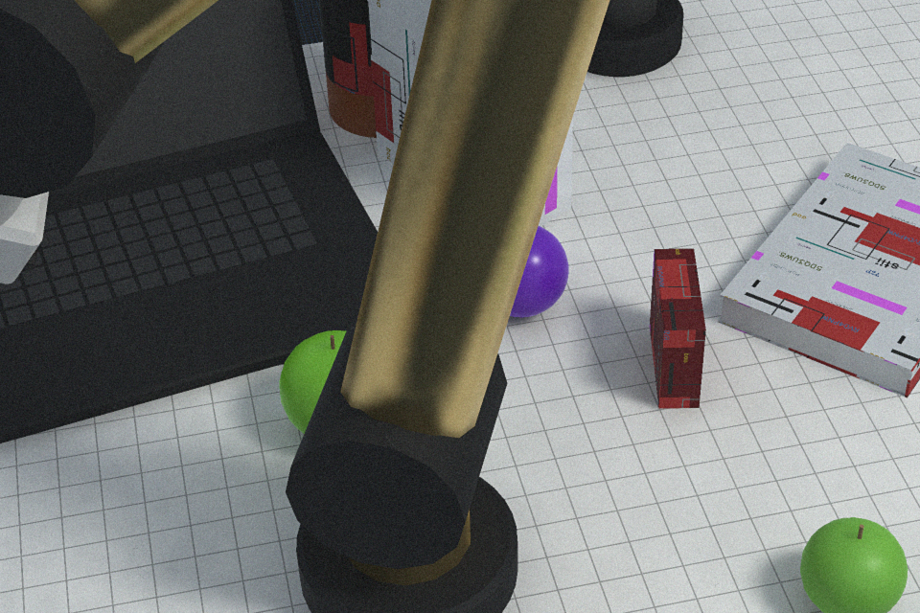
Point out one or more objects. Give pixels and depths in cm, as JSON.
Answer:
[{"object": "laptop", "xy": [188, 234], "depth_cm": 131.3}, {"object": "box", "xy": [677, 329], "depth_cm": 113.7}]

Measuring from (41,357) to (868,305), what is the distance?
564 mm

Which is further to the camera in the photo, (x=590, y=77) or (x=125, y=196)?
(x=590, y=77)

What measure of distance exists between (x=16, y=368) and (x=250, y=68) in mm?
314

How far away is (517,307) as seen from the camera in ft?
4.015

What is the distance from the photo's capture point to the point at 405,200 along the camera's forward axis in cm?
85.3

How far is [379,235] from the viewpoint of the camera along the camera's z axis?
891 millimetres

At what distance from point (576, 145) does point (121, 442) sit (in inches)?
17.52

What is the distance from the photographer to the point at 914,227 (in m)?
1.278

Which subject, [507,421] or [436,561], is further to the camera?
[507,421]

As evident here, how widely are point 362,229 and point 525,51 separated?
0.554 metres

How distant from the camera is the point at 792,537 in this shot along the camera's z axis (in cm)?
109.8

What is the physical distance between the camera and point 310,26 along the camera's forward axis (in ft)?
9.836

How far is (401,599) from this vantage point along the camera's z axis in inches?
40.41

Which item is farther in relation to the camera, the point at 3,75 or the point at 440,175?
the point at 440,175

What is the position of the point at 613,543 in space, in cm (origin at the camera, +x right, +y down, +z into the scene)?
(9.4, 14.6, 109.9)

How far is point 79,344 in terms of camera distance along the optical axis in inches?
48.38

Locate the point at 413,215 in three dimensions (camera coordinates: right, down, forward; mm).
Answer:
(-22, -44, 853)
